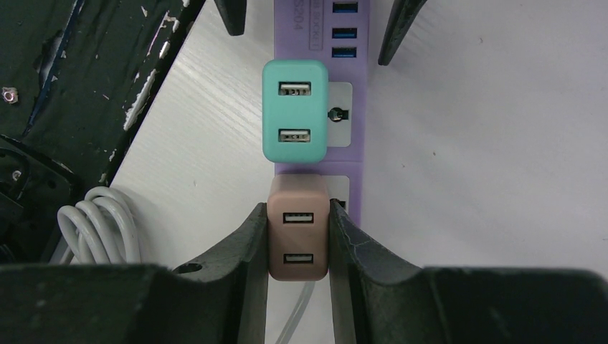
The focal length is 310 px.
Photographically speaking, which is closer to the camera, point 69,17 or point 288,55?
point 288,55

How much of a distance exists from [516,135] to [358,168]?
107 mm

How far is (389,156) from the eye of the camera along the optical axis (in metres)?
0.201

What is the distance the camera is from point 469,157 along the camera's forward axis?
0.197 metres

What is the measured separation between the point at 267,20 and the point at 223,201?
12.3cm

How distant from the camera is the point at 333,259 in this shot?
9.6 cm

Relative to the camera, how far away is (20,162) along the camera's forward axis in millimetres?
220

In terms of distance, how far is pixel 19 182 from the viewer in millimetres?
223

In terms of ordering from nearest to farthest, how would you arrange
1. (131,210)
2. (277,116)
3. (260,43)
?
(277,116) < (260,43) < (131,210)

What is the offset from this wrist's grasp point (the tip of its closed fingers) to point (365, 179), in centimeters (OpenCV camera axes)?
(4.3, -1.3, 5.7)

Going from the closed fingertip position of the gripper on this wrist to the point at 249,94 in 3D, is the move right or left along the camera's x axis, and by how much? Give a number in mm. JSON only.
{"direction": "left", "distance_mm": 33}

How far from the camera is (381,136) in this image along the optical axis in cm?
19.9

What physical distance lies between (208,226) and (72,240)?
0.093 meters

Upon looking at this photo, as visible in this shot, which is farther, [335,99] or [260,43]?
[260,43]

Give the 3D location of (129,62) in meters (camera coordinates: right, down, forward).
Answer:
(-0.113, -0.072, 0.201)

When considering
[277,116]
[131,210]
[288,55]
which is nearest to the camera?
[277,116]

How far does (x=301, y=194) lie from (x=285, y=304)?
0.144m

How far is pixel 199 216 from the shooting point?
223 mm

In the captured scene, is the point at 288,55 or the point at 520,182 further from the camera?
the point at 520,182

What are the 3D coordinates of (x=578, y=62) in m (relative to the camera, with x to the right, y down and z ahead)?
(0.161, -0.064, 0.179)

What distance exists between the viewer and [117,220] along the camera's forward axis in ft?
0.677

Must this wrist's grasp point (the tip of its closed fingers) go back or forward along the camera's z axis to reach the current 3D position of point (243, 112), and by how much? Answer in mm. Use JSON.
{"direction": "forward", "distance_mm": 54}

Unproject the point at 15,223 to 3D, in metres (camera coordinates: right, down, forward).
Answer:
(-0.216, 0.038, 0.232)

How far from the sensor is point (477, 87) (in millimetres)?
187

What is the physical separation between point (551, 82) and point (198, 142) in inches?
8.75

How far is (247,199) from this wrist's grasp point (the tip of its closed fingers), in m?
0.077

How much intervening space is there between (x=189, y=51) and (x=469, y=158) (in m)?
0.191
